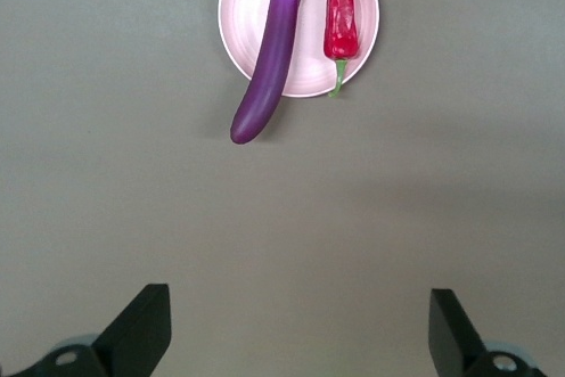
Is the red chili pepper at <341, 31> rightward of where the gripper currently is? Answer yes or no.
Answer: yes
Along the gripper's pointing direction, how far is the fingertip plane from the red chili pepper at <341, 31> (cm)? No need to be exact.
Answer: About 38 cm along the axis.
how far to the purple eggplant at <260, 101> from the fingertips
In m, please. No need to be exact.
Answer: It's 0.38 m.
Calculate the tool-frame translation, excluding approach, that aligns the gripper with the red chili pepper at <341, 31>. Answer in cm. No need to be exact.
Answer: You'd move 3 cm to the right and 17 cm up.
